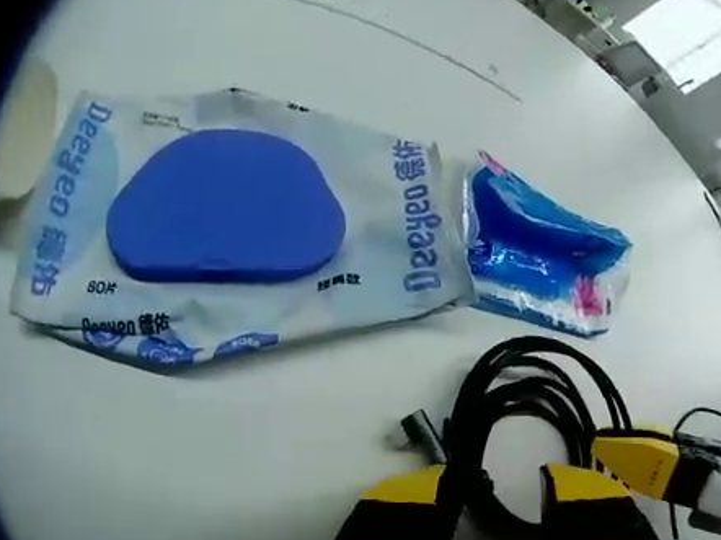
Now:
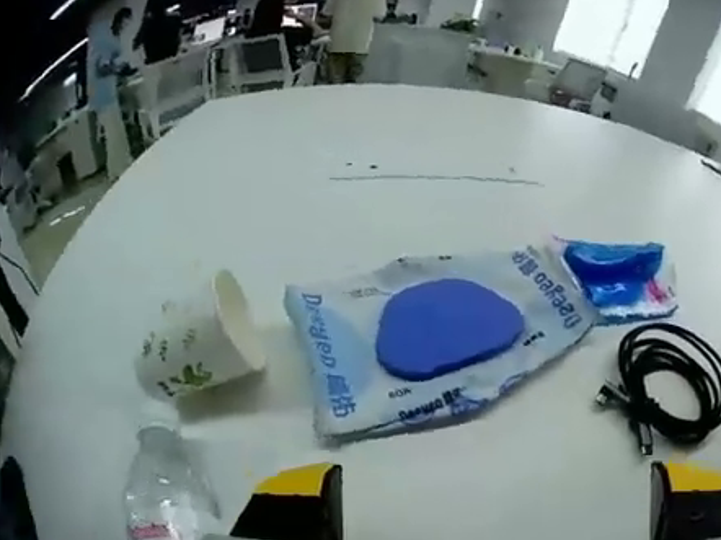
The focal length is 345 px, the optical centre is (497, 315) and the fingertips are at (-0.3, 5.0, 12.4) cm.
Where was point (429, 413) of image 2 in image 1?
[116, 338]
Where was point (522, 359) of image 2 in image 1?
[293, 310]
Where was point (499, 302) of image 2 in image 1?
[325, 202]
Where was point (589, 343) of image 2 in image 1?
[441, 328]
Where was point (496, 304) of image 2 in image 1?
[319, 203]
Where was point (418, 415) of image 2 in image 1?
[103, 334]
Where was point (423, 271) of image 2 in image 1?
[252, 114]
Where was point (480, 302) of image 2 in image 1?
[296, 190]
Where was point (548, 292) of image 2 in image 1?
[413, 219]
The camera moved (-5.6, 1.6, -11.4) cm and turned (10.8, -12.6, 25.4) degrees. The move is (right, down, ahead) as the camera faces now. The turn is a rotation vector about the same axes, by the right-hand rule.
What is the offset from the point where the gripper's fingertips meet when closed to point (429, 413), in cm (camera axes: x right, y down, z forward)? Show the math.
Same point in image 1: (116, 338)
Lens distortion: too large to triangulate
Estimated depth ≈ 19.3 cm
Right of the camera ≈ -4.0 cm
Down from the camera ≈ 5.7 cm
Offset = (right, down, depth) - fingertips = (-4.0, 5.7, 19.3) - (-0.3, 5.0, 12.4) = (-3.7, 0.7, 6.9) cm
Between the fingers? no
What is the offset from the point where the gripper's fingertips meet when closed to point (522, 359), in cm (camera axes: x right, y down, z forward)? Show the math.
Same point in image 1: (293, 310)
Lens distortion: too large to triangulate
Estimated depth ≈ 23.4 cm
Right of the camera = (x - centre x) × depth / focal length = (522 - 497) × 23.4 / 345 = 1.7 cm
Down from the camera = (y - centre y) × depth / focal length = (359 - 315) × 23.4 / 345 = 3.0 cm
Offset = (right, down, depth) - fingertips = (1.7, 3.0, 23.4) - (-0.3, 5.0, 12.4) = (2.0, -2.0, 11.0) cm
Between the fingers? no
